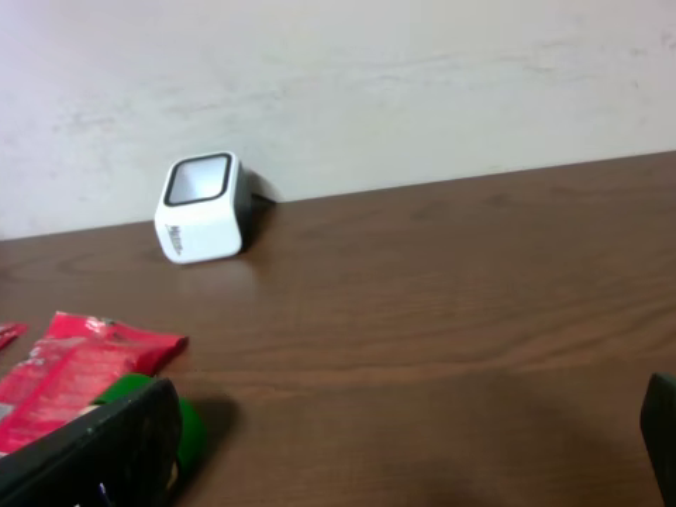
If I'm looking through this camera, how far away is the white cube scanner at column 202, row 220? Roughly 48.3 centimeters.
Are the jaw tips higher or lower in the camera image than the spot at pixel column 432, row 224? The jaw tips are lower in the camera image.
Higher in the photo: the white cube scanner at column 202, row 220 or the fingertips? In the photo, the white cube scanner at column 202, row 220 appears higher than the fingertips.
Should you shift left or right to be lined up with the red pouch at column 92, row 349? For the red pouch at column 92, row 349, it's left.
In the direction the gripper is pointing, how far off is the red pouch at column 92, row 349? Estimated 20.6 centimeters.
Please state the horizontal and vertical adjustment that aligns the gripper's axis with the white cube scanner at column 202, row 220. The gripper should go 21.8 centimeters left and 9.9 centimeters down.
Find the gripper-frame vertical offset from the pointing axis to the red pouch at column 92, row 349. The up/down move of the end effector in its own frame that lines it up with the red pouch at column 92, row 349 is 13.8 centimeters down.
